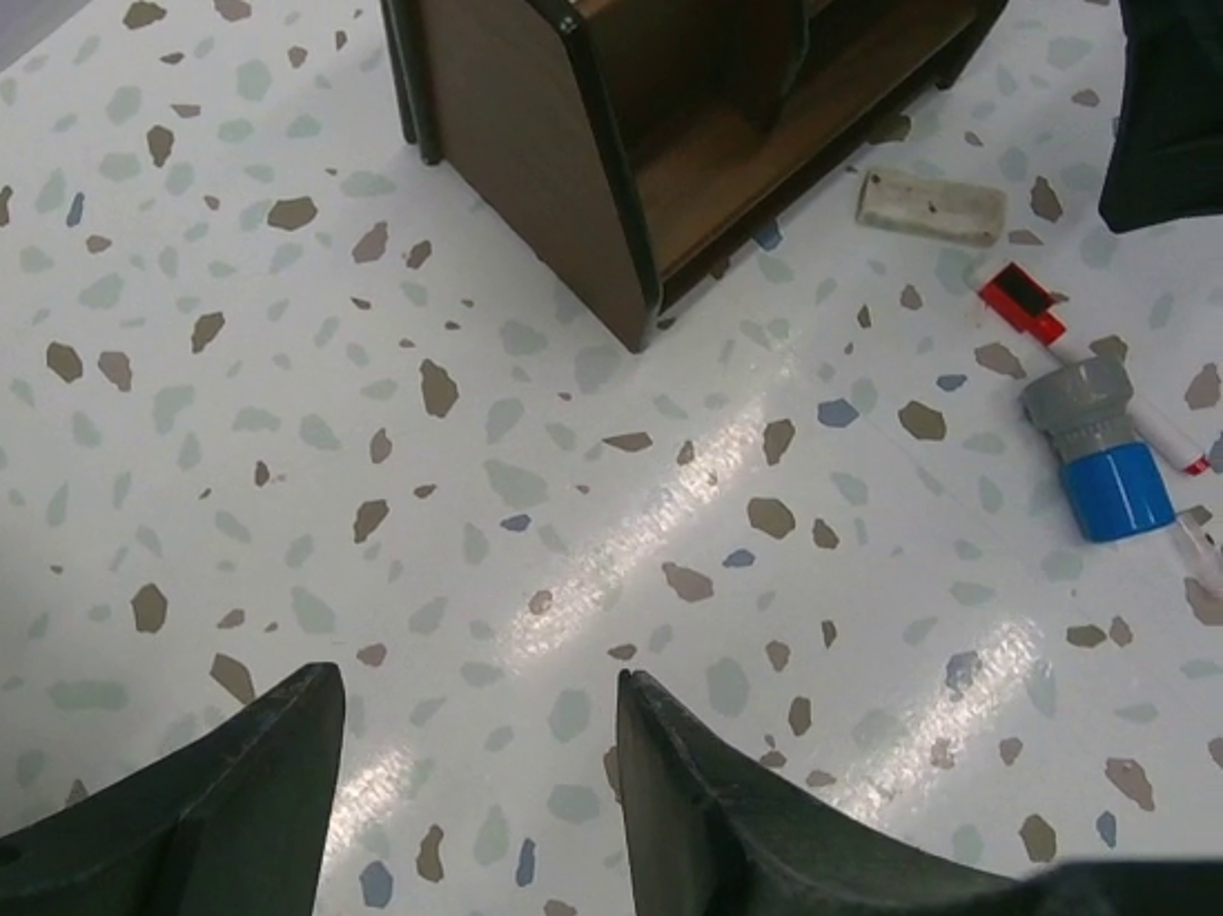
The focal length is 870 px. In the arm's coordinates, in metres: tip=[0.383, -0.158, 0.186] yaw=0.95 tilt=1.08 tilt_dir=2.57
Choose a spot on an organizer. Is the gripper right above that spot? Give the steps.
Organizer: at (691, 134)
Spot straight below the gripper: (535, 719)
Offset right in the image ≈ 0.059 m
Offset up in the image ≈ 0.206 m
Image right, in the arm's axes = (cos(yaw), sin(yaw)) = (cos(0.95), sin(0.95)) = (0.582, 0.813)
Image up, in the arm's axes = (-sin(yaw), cos(yaw)) = (-0.813, 0.582)
Move = offset right * image right + offset up * image up = 0.059 * (0.582, 0.813) + 0.206 * (-0.813, 0.582) = (-0.133, 0.168) m
New position = tip + move = (0.383, -0.158) + (-0.133, 0.168) = (0.250, 0.010) m
Distance to move = sqrt((-0.133)^2 + 0.168^2) = 0.214 m
Lined up (within 0.02 m)? 0.214 >= 0.02, so no
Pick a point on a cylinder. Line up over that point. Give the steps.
Cylinder: at (1101, 458)
Spot straight below the gripper: (535, 719)
Offset right in the image ≈ 0.201 m
Offset up in the image ≈ 0.090 m
Image right, in the arm's axes = (cos(yaw), sin(yaw)) = (cos(0.95), sin(0.95)) = (0.582, 0.813)
Image up, in the arm's axes = (-sin(yaw), cos(yaw)) = (-0.813, 0.582)
Move = offset right * image right + offset up * image up = 0.201 * (0.582, 0.813) + 0.090 * (-0.813, 0.582) = (0.044, 0.216) m
New position = tip + move = (0.383, -0.158) + (0.044, 0.216) = (0.427, 0.058) m
Distance to move = sqrt(0.044^2 + 0.216^2) = 0.220 m
Already lined up (within 0.02 m)? 0.220 >= 0.02, so no
